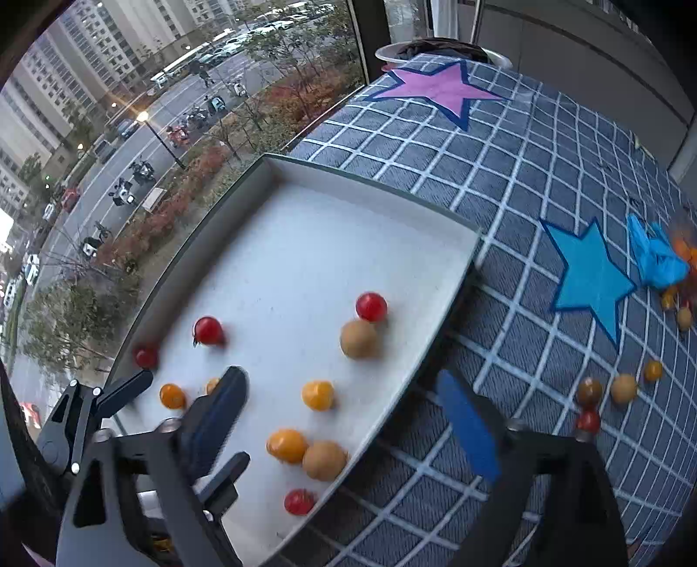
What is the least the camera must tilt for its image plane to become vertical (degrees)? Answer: 64 degrees.
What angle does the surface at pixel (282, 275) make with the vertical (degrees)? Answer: 88 degrees.
